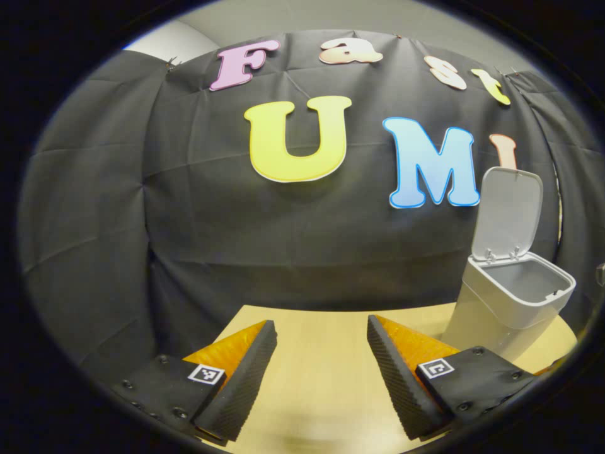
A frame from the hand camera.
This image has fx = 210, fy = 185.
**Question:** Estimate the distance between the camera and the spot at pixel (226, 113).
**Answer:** In camera coordinates, the spot at pixel (226, 113) has a depth of 65.3 cm.

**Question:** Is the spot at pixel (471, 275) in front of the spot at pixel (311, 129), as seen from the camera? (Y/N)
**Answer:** Y

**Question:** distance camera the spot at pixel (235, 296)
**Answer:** The spot at pixel (235, 296) appears at a camera distance of 76.4 cm.

